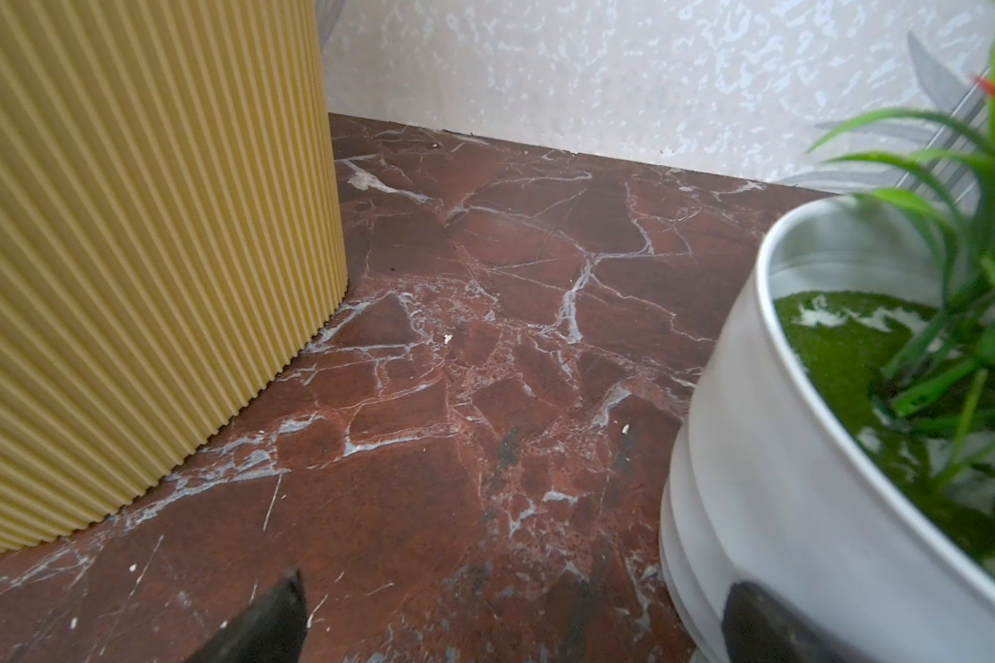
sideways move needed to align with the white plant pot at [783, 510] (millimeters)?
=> 55 millimeters to the right
